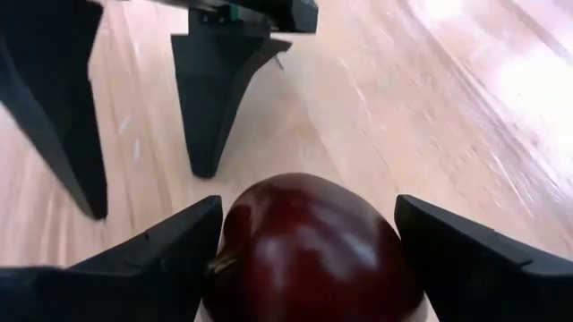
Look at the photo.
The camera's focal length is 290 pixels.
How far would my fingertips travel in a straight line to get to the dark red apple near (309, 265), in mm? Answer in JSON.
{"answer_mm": 34}

